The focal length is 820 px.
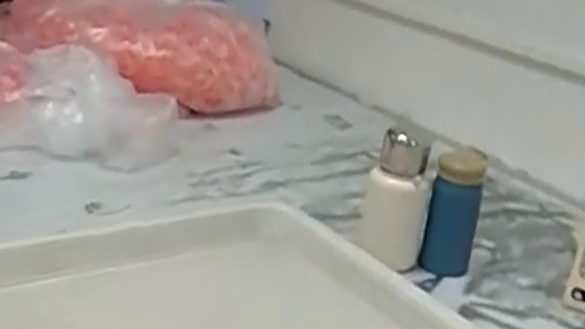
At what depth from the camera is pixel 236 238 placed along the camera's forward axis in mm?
1008

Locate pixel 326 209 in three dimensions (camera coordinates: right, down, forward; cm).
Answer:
(5.1, 6.9, 124.6)

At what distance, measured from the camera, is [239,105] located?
65.99 inches

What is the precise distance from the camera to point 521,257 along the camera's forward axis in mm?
1146

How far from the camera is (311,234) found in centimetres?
100.6

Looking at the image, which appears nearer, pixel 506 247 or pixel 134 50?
pixel 506 247

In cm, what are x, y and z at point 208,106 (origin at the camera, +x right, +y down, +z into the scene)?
(-16.8, -11.6, 164.4)

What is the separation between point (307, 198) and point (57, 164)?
1.264ft

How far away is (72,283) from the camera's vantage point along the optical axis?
2.956ft

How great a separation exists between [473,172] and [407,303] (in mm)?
209

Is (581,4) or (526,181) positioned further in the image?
(581,4)

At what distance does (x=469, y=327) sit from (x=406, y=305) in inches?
3.06

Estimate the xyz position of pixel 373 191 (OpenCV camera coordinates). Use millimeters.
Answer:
(112, 37, 1128)

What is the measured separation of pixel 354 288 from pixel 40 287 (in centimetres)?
35.4

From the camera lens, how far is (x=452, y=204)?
3.526ft

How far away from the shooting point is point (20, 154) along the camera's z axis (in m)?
1.258

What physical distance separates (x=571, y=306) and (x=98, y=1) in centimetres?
102.9

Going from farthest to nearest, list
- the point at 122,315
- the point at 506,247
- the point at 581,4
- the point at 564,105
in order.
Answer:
1. the point at 564,105
2. the point at 581,4
3. the point at 506,247
4. the point at 122,315

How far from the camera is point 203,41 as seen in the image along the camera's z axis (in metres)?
1.730

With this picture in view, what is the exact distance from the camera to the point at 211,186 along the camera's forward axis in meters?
1.283

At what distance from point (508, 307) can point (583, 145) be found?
996 mm

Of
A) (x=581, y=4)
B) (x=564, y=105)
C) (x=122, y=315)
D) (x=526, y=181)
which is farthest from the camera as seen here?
(x=564, y=105)

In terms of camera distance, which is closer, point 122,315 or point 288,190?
point 122,315
